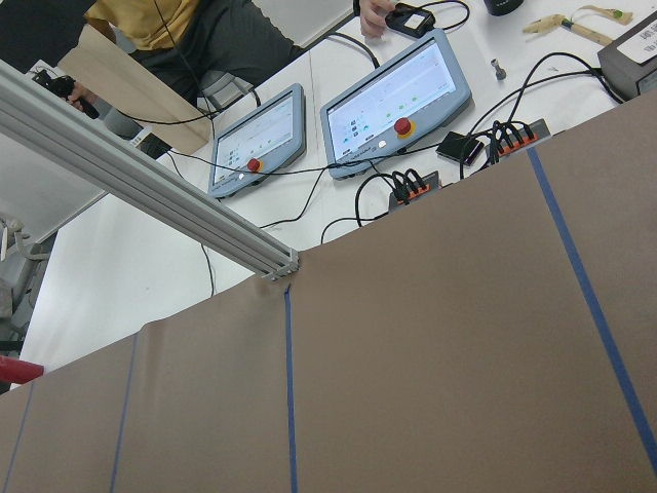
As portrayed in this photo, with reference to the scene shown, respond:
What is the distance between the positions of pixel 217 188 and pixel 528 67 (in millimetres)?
727

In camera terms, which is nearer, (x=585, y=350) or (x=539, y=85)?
(x=585, y=350)

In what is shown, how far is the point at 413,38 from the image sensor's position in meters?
0.996

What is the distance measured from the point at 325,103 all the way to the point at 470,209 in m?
0.583

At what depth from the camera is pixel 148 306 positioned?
1.170m

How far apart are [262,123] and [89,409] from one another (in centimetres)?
73.2

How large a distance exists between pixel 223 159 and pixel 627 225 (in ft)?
3.078

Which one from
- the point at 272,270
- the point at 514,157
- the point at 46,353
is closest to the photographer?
the point at 514,157

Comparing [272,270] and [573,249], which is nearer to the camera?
[573,249]

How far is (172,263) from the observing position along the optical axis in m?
1.188

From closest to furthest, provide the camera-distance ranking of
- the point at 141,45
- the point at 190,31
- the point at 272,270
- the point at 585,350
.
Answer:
the point at 585,350 → the point at 272,270 → the point at 190,31 → the point at 141,45

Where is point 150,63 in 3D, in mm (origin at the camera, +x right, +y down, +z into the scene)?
(-604, -613, 1599)

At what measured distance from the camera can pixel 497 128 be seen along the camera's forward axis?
674mm

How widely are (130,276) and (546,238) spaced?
42.94 inches

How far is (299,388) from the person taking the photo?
655mm

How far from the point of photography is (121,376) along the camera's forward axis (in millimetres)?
928

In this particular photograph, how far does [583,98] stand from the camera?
0.698 metres

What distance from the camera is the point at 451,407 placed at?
521 mm

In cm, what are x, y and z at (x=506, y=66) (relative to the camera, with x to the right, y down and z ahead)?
(30.2, -30.6, 81.1)

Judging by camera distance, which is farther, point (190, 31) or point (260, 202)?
point (190, 31)

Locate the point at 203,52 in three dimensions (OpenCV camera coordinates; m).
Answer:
(-0.404, -0.616, 1.522)

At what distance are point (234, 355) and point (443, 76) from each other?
60.4 centimetres

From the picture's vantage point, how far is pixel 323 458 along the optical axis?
58.6 centimetres
